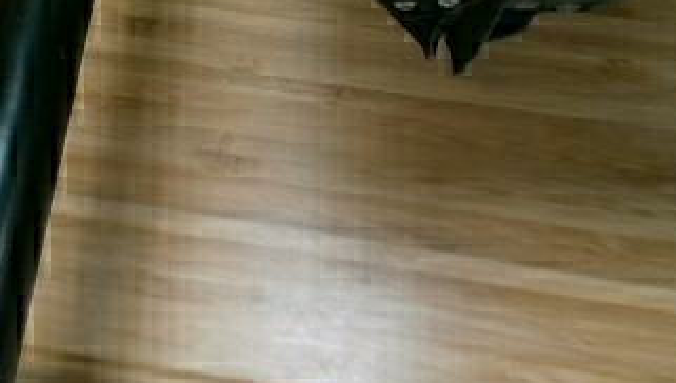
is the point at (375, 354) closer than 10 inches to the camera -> yes
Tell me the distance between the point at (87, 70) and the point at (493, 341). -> ~6.6 inches
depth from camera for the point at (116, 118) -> ~9.0 inches
